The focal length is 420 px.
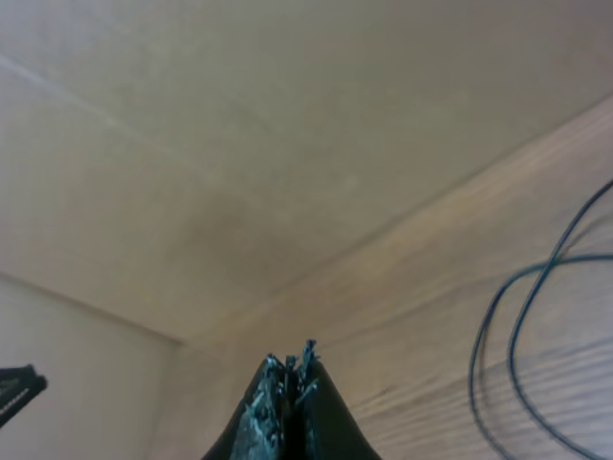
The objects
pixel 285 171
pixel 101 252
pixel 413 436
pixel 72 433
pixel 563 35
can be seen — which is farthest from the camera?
pixel 72 433

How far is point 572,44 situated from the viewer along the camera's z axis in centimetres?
42.2

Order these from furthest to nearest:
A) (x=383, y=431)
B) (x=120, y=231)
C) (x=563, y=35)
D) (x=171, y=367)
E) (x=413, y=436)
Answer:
(x=171, y=367) → (x=120, y=231) → (x=383, y=431) → (x=413, y=436) → (x=563, y=35)

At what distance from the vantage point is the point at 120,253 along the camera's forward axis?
2.777 feet

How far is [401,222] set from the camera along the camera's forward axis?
65.3cm

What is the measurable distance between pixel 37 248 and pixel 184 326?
1.325 feet

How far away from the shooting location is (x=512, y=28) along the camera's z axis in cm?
41.7

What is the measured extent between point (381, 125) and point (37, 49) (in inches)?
16.86

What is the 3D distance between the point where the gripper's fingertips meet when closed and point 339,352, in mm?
563

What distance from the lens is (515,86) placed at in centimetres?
46.5

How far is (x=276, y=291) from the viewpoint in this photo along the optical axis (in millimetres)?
882

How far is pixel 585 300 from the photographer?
0.39 metres

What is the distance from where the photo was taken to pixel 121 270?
35.43 inches

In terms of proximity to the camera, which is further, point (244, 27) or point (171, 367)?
point (171, 367)

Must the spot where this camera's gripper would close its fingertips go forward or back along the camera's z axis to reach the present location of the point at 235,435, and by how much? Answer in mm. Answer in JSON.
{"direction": "back", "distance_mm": 35}

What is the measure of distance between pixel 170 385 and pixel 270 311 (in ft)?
1.56

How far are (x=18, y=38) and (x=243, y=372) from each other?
0.66 m

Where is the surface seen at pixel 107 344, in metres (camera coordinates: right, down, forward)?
(-0.544, 0.313, 1.122)

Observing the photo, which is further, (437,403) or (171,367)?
(171,367)

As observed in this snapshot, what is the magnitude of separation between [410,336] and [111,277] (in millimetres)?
700

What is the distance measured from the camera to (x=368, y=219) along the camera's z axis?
2.201 ft

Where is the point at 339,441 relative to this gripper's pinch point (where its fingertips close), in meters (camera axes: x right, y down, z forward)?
(0.006, -0.005, -0.036)

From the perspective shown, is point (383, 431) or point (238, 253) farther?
point (238, 253)

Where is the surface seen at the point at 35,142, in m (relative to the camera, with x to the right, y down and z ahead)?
(-0.410, -0.132, 0.614)

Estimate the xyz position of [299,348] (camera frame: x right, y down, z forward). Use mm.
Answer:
(-13, 206, 722)

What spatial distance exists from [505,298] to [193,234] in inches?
20.83

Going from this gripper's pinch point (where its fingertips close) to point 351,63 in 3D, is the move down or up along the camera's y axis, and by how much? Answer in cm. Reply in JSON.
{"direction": "up", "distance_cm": 22.2}
